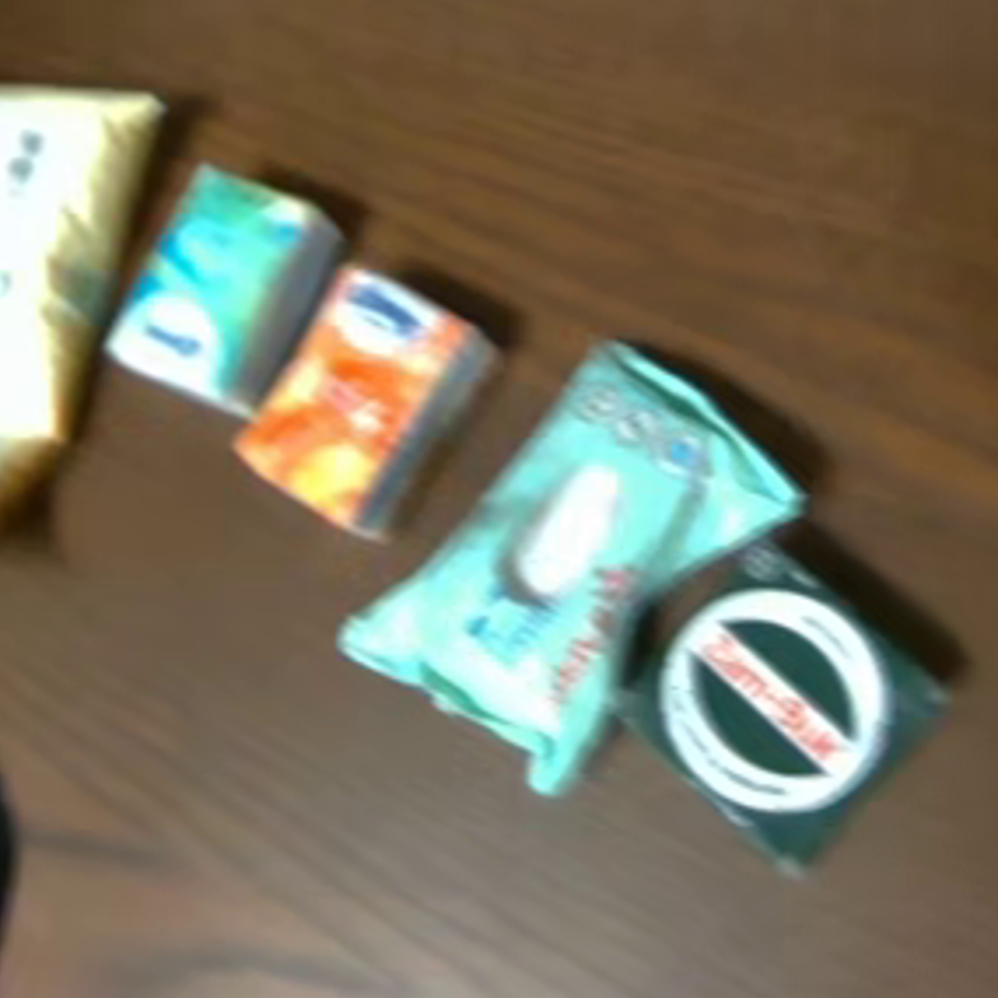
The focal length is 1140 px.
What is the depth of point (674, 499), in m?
0.31
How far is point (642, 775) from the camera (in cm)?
32.1
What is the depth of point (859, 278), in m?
0.35
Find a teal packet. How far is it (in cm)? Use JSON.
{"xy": [642, 488], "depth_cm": 31.5}
